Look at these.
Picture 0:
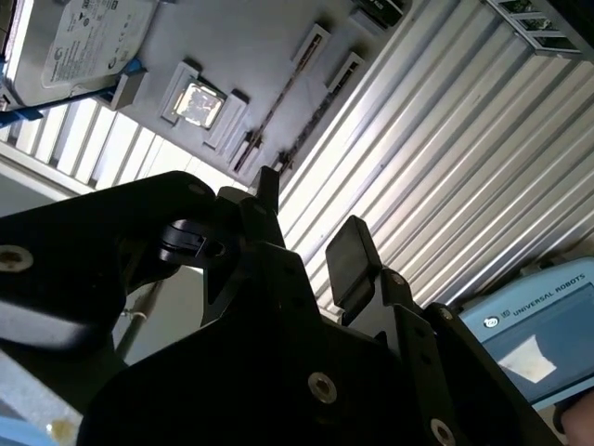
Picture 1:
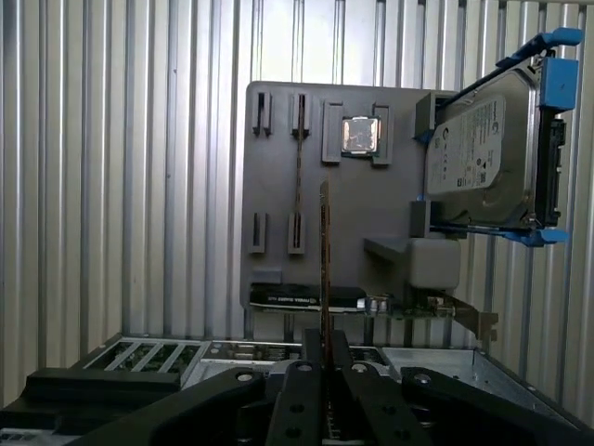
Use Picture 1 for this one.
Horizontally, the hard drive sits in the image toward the right.
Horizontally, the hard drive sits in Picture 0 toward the left.
